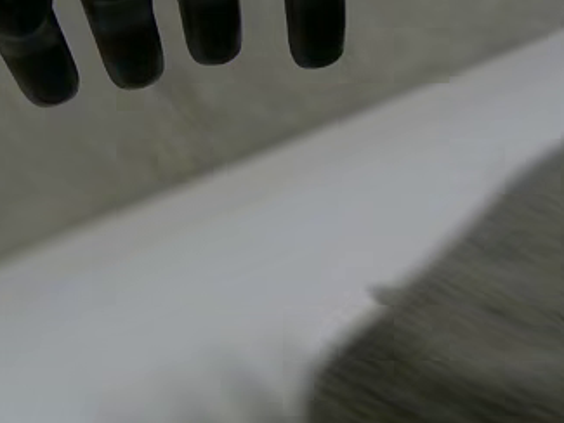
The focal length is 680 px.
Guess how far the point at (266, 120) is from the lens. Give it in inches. The point at (266, 120) sits about 28.0 in away.
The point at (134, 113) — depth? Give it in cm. 66.1 cm.
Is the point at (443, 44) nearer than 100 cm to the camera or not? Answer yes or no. yes
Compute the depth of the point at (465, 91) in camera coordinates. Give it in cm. 72.4 cm.
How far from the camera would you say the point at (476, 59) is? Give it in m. Roughly 0.794 m from the viewpoint.
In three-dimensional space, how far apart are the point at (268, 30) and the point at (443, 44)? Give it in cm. roughly 21.0 cm
